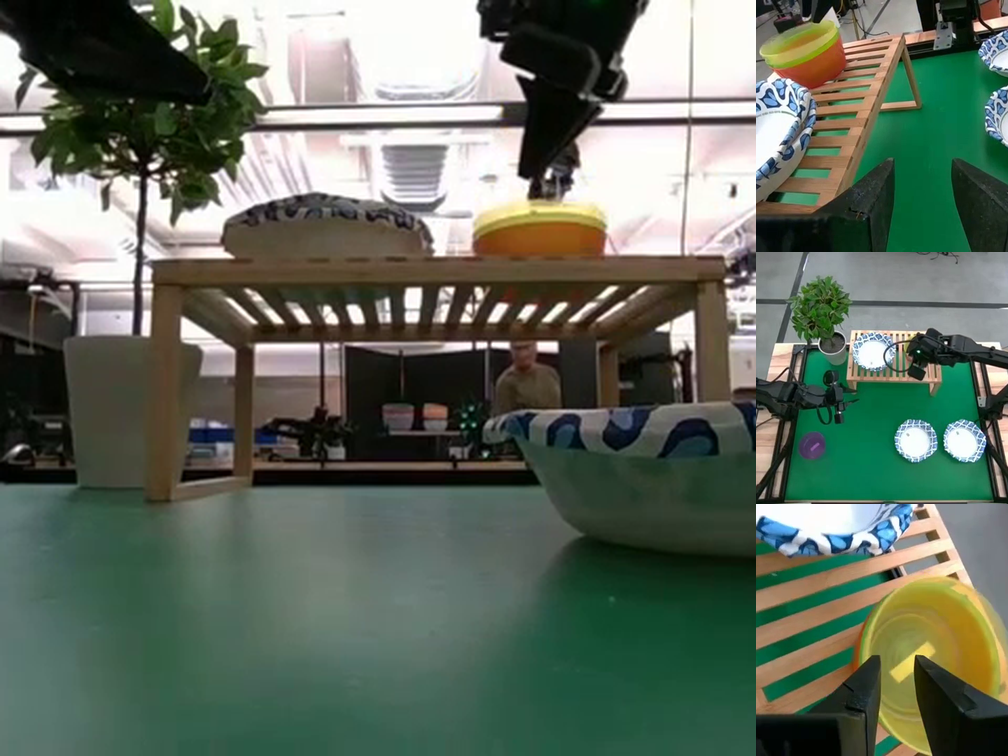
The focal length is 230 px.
[request] Please report the distance between the fingertips and the red bowl at (810,70). Report lengths in mm. Tell me briefly.
[reply] 272 mm from the fingertips.
